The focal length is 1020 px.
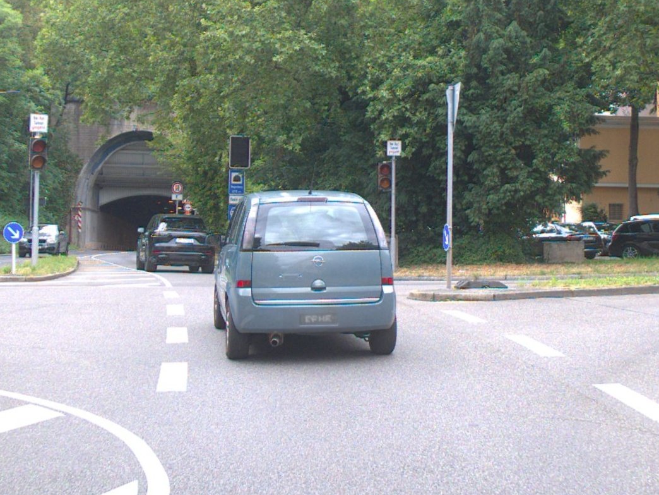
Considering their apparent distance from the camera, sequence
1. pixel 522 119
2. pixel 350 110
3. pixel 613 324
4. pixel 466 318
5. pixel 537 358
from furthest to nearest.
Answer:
pixel 350 110 > pixel 522 119 > pixel 466 318 > pixel 613 324 > pixel 537 358

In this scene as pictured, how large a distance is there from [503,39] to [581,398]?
67.2 feet

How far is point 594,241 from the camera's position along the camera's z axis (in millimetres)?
40146

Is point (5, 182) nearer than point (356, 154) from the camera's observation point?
No

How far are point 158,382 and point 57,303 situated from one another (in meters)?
7.64

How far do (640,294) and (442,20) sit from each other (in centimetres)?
1492

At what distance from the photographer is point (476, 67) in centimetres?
2771

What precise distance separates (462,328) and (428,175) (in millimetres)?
17705

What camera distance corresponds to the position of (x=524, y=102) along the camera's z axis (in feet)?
87.9

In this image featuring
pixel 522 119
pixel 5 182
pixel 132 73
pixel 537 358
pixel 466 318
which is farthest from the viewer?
pixel 5 182

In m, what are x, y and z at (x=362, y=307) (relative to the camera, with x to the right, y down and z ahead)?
(0.29, 0.51, 9.16)

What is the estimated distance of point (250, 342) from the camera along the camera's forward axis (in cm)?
928

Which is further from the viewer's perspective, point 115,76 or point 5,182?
point 5,182

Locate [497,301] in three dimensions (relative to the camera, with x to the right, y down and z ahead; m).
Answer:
(2.56, 0.78, 15.63)

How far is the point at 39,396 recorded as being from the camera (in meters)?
8.31

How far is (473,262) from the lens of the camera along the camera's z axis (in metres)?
30.1

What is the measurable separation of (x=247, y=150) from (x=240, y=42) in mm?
8459

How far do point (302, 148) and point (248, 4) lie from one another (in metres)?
6.23

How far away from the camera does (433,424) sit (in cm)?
709

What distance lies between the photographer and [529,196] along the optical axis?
28627 mm

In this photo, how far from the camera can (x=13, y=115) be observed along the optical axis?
64.3 metres

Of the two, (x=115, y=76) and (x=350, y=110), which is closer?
(x=350, y=110)

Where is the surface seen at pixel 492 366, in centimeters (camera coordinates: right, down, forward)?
(152, 106, 959)
